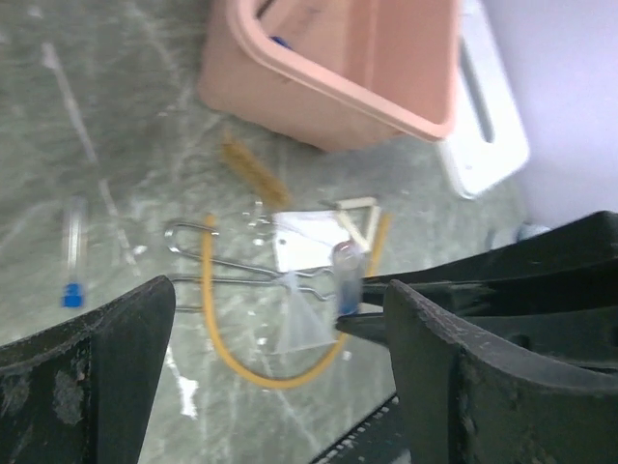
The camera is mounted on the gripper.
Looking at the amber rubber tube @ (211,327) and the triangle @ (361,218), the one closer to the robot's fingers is the amber rubber tube.
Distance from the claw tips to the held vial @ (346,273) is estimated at 5.6 centimeters.
